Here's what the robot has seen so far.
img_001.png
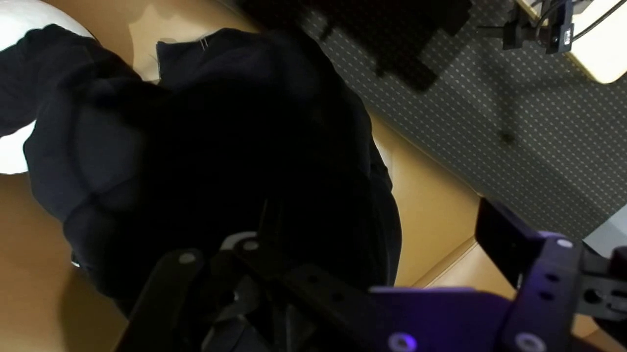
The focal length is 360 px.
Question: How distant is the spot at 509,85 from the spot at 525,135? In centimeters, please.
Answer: Around 22 centimetres.

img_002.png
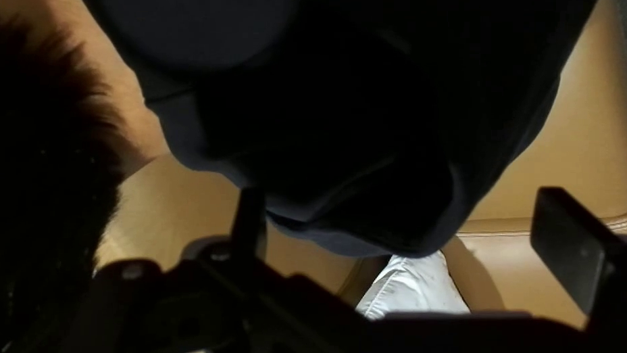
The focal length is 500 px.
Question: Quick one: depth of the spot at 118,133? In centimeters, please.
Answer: That's 21 centimetres.

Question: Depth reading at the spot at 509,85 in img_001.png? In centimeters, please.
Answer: Somewhere near 131 centimetres.

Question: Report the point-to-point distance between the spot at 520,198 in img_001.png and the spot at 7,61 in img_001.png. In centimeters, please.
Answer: About 163 centimetres, straight-line.

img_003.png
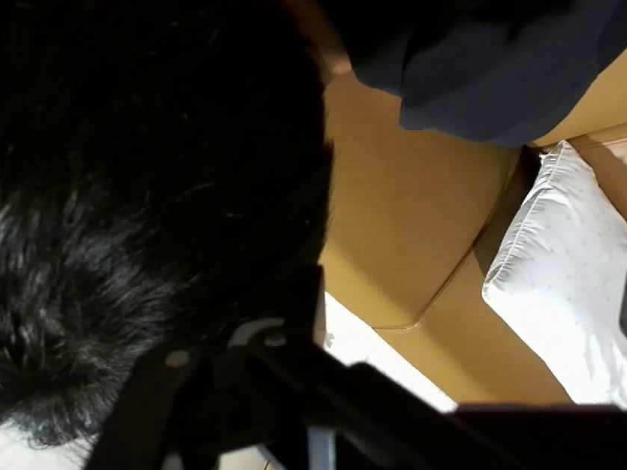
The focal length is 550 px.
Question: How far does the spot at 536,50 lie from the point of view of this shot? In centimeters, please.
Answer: Maybe 31 centimetres.

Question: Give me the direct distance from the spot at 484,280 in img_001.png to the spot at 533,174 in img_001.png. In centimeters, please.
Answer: Somewhere around 64 centimetres.

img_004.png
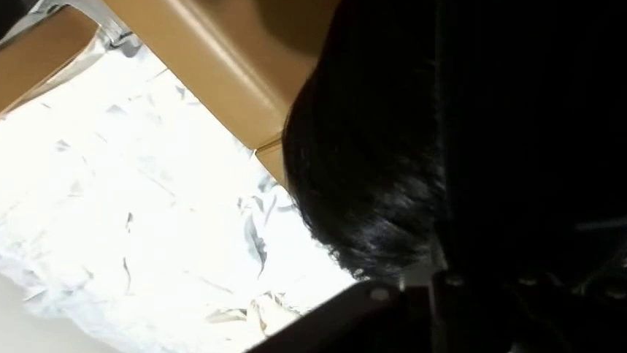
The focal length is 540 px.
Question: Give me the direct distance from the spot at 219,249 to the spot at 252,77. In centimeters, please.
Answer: Roughly 67 centimetres in a straight line.

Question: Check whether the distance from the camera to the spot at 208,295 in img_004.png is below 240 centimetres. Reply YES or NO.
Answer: YES

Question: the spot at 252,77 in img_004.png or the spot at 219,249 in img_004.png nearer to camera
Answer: The spot at 252,77 in img_004.png is the nearer one.

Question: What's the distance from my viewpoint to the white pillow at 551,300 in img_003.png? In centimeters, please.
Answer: Estimated at 95 centimetres.

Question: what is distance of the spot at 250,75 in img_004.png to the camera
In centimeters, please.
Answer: 77 centimetres.

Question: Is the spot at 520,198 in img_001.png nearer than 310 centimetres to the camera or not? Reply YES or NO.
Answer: YES

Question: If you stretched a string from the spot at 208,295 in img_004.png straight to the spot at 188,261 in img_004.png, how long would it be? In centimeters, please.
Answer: Roughly 15 centimetres.

